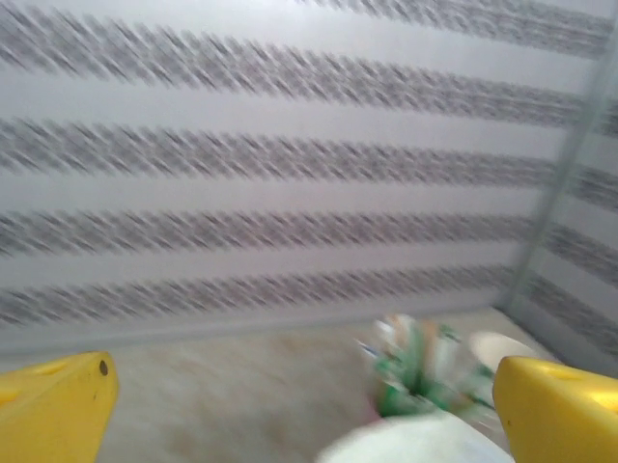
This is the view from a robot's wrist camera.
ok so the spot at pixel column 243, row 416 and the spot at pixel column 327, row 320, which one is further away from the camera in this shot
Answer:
the spot at pixel column 327, row 320
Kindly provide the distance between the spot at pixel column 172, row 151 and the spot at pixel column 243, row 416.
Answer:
41.5 cm
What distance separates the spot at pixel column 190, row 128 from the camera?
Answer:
57.7 cm
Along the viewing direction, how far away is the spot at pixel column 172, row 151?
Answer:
58.4 cm
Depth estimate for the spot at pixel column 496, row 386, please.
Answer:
9.5 cm
